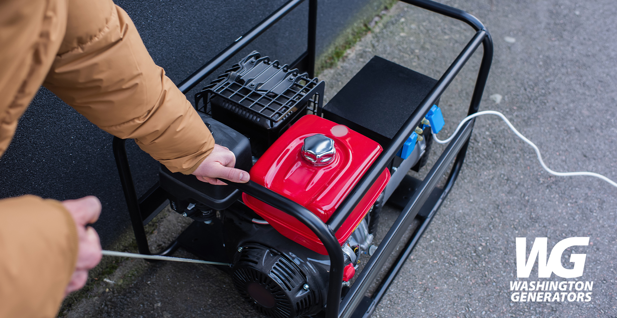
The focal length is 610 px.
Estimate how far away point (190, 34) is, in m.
1.531
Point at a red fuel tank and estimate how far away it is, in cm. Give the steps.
Location: (316, 176)
Opposite edges: (263, 218), (366, 137)
Size in pixels = √((366 - 263)² + (218 - 137)²) = 131 px
Real size ≈ 24.0 cm
Depth = focal length · real size / size in pixels = 610 · 24.0 / 131 = 111.8 cm
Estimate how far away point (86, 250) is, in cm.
79.4
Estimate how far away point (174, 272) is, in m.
1.521
